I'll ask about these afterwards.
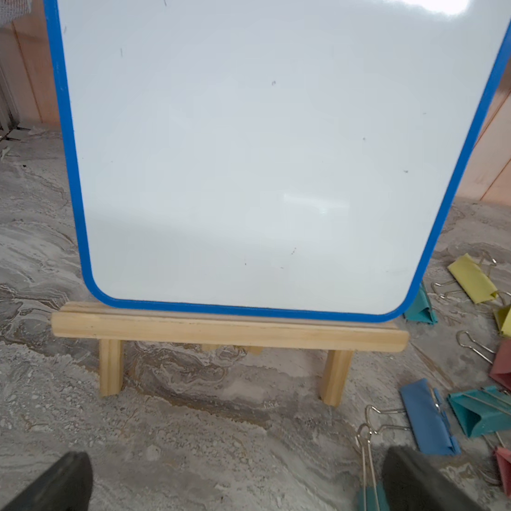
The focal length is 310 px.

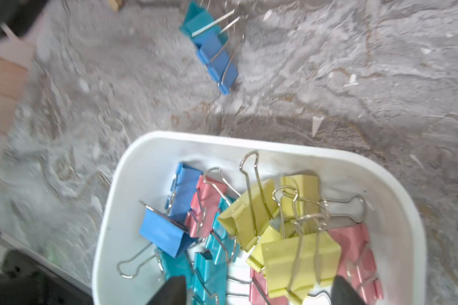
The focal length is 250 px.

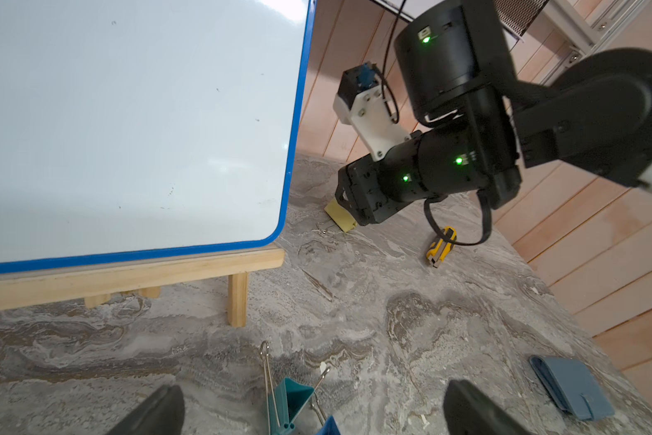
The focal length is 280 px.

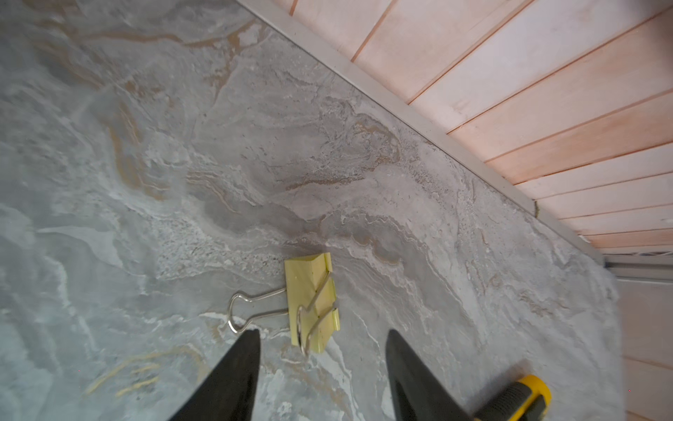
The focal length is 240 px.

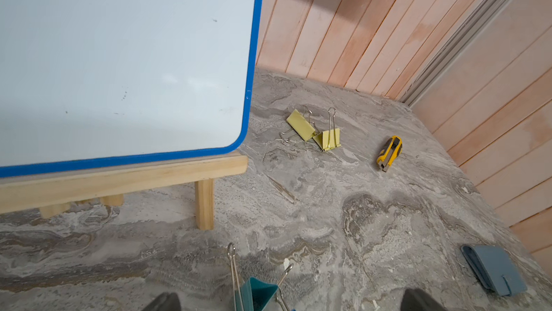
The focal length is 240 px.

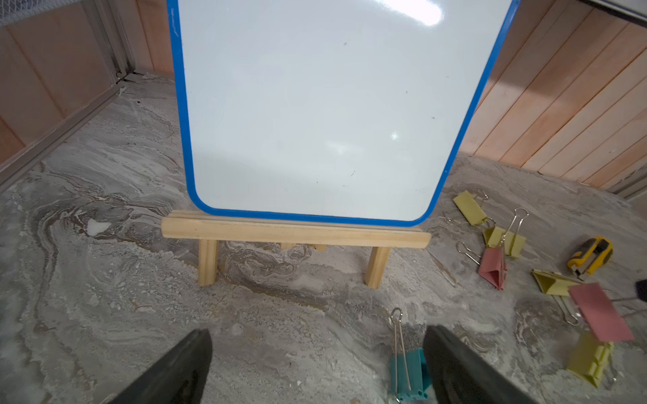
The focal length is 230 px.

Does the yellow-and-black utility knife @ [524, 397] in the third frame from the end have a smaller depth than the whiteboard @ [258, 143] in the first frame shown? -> No.
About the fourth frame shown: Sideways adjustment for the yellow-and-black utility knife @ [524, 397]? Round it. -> 19cm right.
